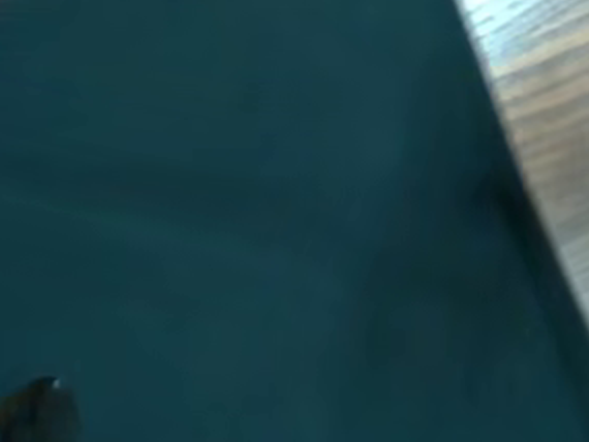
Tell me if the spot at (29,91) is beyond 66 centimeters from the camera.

no

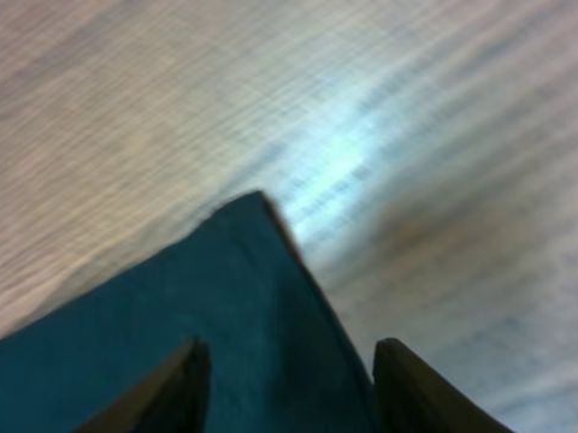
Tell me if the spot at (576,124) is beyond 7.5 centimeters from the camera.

yes

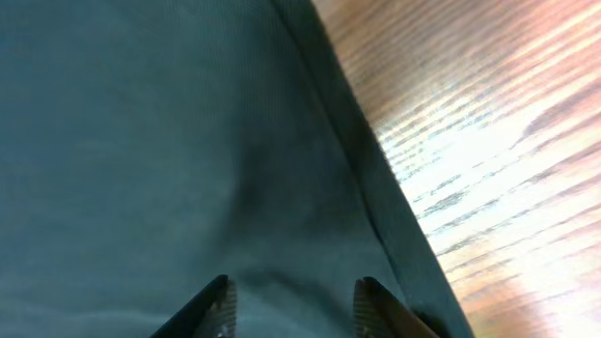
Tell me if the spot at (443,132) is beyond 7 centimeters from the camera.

yes

